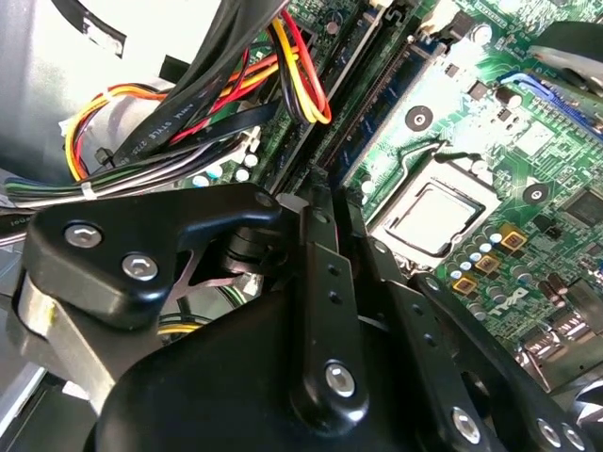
What's the camera depth reading for the point at (565, 349)?
Options: 23.2cm | 44.4cm
=> 23.2cm
Say the depth of the point at (282, 148).
Options: 7.8cm | 16.5cm
=> 16.5cm
For the point at (480, 106) and the point at (199, 318), whose distance to the camera is larger?
Options: the point at (480, 106) | the point at (199, 318)
=> the point at (199, 318)
how far between the point at (565, 349) and the point at (526, 99)
Options: 7.8cm | 3.6cm | 16.7cm
=> 16.7cm
What's the distance from my viewpoint to the point at (566, 160)?
Options: 17.4cm | 10.5cm
=> 17.4cm
i need the depth for the point at (526, 99)
Options: 15.8cm | 32.0cm
=> 15.8cm
